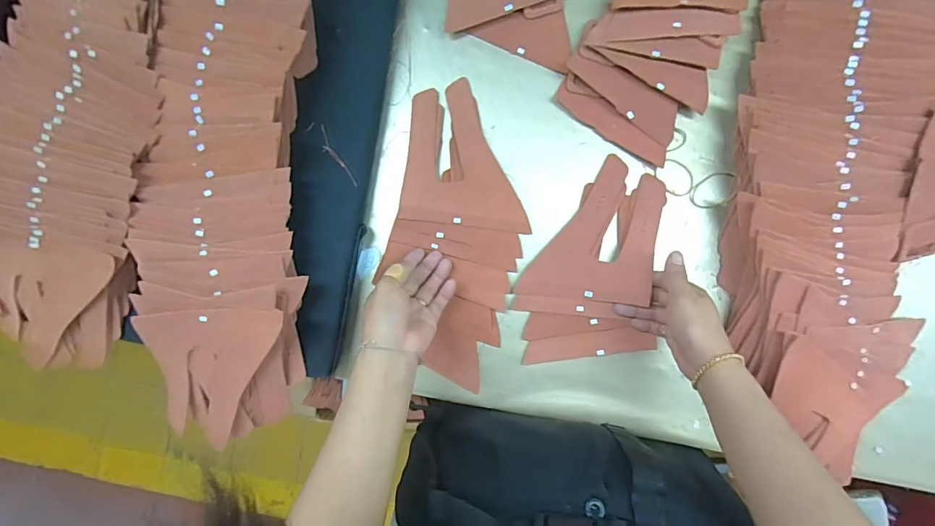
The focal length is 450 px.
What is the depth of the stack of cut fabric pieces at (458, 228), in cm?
51.8
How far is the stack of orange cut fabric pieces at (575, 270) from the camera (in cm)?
50.6
